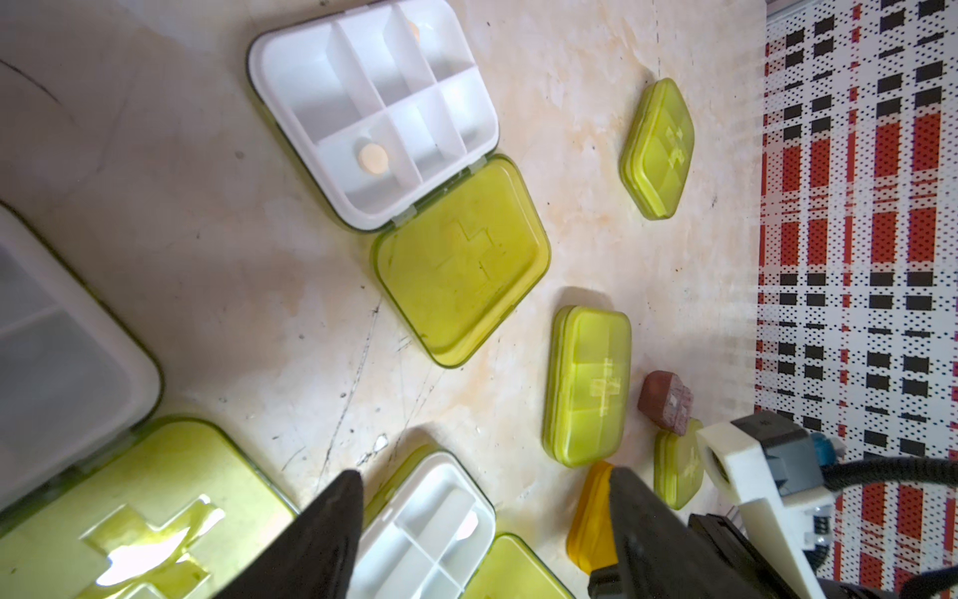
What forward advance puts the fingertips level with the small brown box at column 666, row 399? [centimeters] 15.6 cm
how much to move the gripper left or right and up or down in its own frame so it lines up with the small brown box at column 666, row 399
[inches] right: 6.2 in, down: 4.5 in
